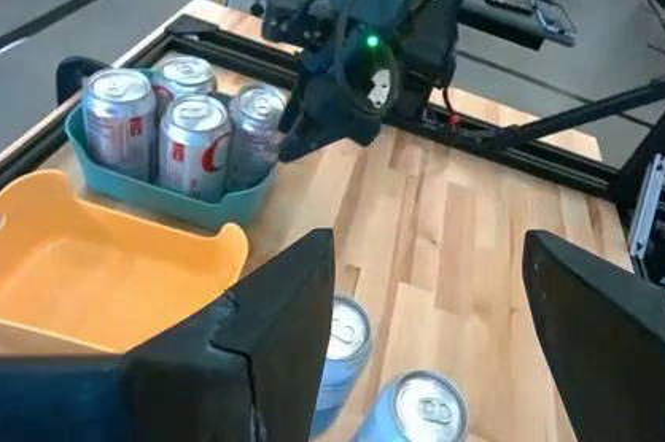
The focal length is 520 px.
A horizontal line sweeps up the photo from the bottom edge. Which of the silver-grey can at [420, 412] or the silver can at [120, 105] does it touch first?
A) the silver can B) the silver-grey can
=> B
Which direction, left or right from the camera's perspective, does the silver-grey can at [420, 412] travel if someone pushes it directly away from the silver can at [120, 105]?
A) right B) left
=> A
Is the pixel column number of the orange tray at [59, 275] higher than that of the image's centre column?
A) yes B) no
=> B
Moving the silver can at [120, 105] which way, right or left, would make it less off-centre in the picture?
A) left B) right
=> B
